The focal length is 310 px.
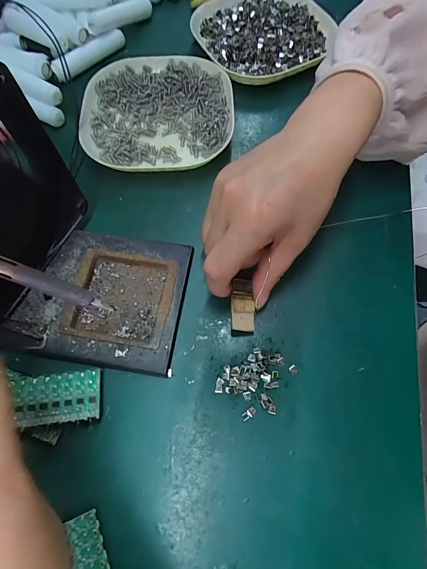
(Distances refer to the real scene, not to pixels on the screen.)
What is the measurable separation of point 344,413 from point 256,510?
84 millimetres

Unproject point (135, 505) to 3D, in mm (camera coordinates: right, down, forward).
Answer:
(-49, 140, 196)

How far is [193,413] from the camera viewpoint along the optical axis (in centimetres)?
21.4

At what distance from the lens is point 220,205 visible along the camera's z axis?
199 millimetres

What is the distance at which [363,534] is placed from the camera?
187mm

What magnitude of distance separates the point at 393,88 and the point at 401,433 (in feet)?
0.77

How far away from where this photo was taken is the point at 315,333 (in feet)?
0.77

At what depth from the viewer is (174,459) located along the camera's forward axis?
0.670ft

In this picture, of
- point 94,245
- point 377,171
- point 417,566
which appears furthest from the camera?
point 377,171

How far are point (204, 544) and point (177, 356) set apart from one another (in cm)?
11.3

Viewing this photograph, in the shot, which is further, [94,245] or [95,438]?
[94,245]

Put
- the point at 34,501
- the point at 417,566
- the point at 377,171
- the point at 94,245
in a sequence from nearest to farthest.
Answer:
the point at 34,501 < the point at 417,566 < the point at 94,245 < the point at 377,171

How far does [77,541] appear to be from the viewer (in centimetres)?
18.4

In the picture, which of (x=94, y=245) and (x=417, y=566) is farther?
(x=94, y=245)

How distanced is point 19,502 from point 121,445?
90 mm

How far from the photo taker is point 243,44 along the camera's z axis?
0.34 meters

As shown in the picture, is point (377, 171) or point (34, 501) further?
point (377, 171)

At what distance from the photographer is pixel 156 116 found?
308 millimetres

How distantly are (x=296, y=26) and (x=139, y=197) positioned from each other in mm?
272

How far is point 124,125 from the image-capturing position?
12.08 inches

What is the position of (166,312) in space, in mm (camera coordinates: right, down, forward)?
(-35, 21, 228)

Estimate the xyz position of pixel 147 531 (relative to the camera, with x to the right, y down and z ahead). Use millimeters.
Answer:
(-40, 152, 191)

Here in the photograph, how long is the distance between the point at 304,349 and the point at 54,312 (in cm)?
18.7
